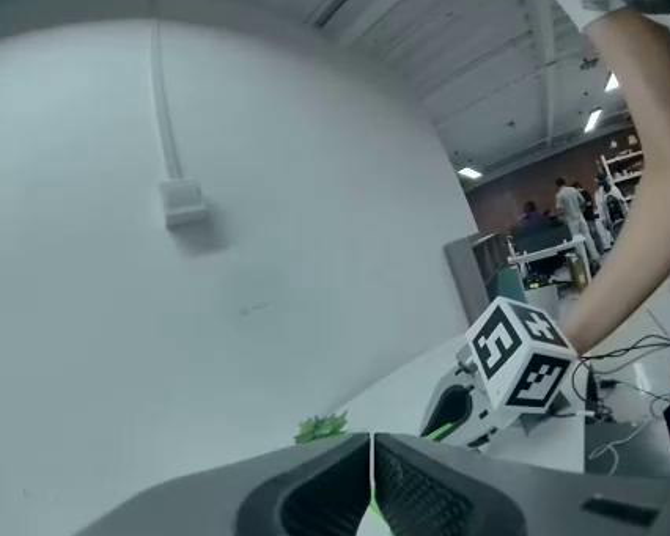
the spot at (400, 148) distance from viewpoint:
125.6 cm.
the spot at (276, 299) depth value:
55.6 cm.
farther of the spot at (272, 337) and the spot at (395, 128):
The spot at (395, 128).
est. distance the spot at (272, 337) to the spot at (324, 190):
49.0 cm.
viewer distance to the spot at (559, 268):
264.5 cm.
point-to-point distance the spot at (276, 299)–the spot at (343, 282):
22.2 cm.
the spot at (559, 268) → the spot at (395, 128) length:
330.1 cm.
